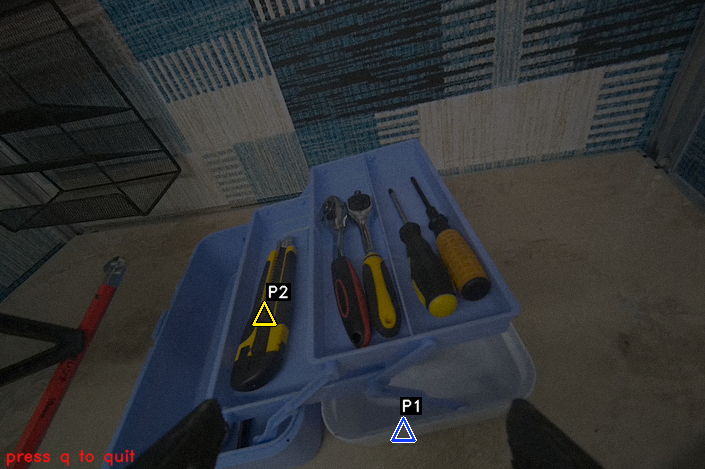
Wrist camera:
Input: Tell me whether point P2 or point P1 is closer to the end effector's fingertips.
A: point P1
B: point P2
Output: A
